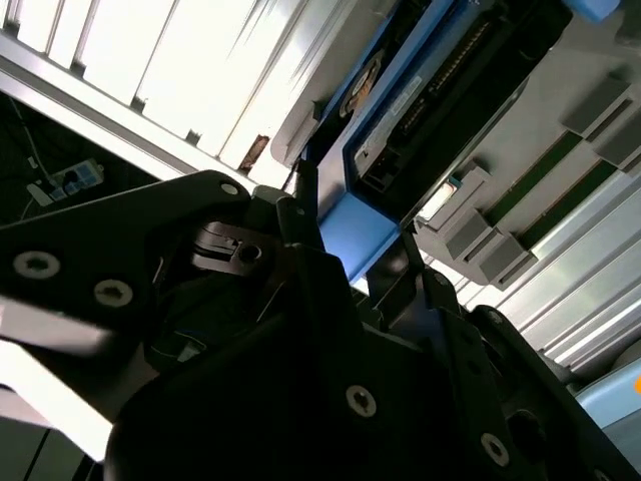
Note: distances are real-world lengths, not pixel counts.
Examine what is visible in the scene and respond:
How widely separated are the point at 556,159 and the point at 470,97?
0.198 meters

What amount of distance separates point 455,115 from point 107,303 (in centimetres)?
9.5

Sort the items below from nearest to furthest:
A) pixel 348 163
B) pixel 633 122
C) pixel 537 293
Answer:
pixel 348 163
pixel 633 122
pixel 537 293

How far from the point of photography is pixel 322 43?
0.238 meters

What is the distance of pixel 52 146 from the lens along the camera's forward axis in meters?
1.117

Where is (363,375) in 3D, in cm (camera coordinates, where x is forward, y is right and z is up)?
(6.8, 0.8, -2.3)

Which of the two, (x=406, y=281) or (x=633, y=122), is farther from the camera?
(x=633, y=122)

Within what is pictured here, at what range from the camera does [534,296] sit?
0.335m

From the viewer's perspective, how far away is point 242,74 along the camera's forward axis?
0.813 feet

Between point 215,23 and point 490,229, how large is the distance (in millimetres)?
218

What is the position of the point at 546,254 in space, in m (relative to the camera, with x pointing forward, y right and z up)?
(0.313, 0.181, -0.012)

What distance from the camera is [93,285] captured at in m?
0.063

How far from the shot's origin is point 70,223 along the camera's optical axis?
0.071m

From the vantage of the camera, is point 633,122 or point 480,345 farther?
point 633,122

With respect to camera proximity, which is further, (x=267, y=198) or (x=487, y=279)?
(x=487, y=279)

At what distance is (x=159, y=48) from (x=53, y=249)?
21.7 cm

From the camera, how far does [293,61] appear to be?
0.244 m

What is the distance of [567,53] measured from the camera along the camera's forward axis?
0.234m

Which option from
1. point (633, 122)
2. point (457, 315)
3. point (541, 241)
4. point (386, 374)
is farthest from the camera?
point (541, 241)

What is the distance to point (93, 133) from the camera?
265 millimetres

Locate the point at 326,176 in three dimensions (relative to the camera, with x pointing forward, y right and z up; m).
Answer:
(0.139, 0.002, 0.022)

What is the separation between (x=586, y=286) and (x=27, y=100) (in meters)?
0.440

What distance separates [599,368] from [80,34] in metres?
0.504
